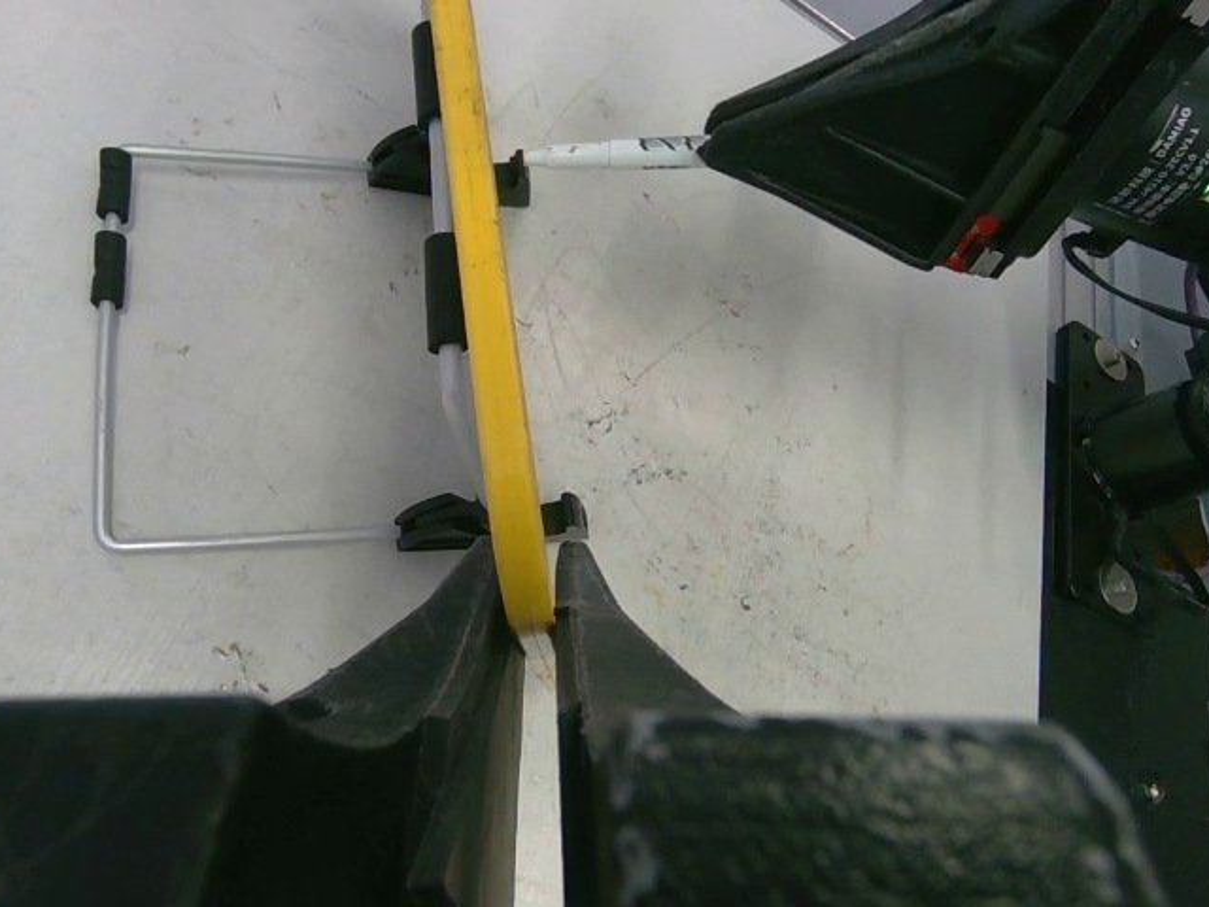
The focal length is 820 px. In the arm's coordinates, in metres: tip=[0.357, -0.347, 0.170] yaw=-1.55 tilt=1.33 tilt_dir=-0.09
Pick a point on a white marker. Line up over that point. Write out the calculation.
White marker: pixel (626, 152)
Where the gripper would land: (365, 679)
Offset right in the picture ≈ 0.045 m
Offset up in the picture ≈ 0.157 m
Picture right, in the arm's axes = (cos(yaw), sin(yaw)) = (cos(-1.55), sin(-1.55)) = (0.021, -1.000)
Picture up, in the arm's axes = (-sin(yaw), cos(yaw)) = (1.000, 0.021)
Move = offset right × picture right + offset up × picture up = 0.045 × (0.021, -1.000) + 0.157 × (1.000, 0.021) = (0.158, -0.042) m
Goal = tip + move = (0.357, -0.347) + (0.158, -0.042) = (0.515, -0.389) m
Length of the move = √(0.158² + (-0.042)²) = 0.163 m
Already lined up (within 0.02 m)? 0.163 ≥ 0.02, so no
